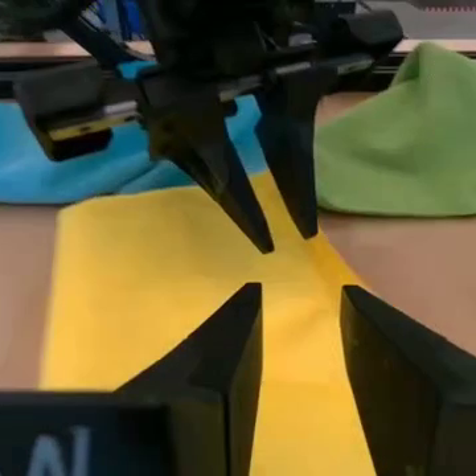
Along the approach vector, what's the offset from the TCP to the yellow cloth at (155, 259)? Around 0.124 meters forward.
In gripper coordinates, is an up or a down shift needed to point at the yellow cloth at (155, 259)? The gripper should go down.
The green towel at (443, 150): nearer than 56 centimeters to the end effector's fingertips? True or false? True.
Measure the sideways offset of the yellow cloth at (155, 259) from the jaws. 0.072 meters left, roughly.
